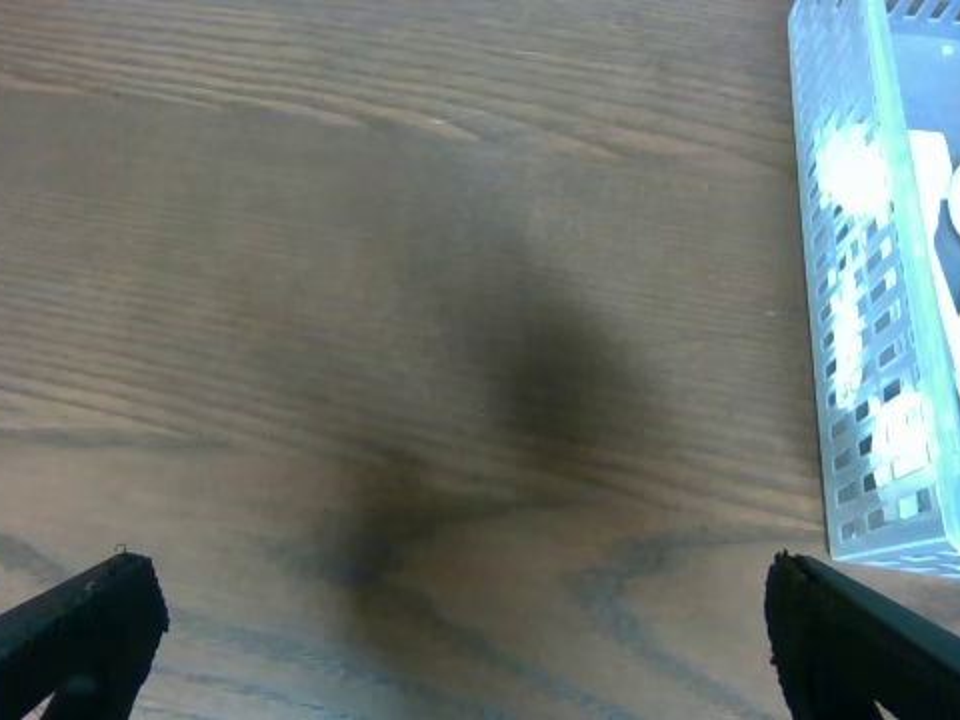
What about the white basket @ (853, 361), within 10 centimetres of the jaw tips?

no

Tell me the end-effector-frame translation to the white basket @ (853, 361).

15.3 centimetres to the right, then 3.8 centimetres down, then 15.4 centimetres forward

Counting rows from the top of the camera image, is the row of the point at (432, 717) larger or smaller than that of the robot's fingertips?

larger

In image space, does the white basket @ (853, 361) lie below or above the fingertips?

above

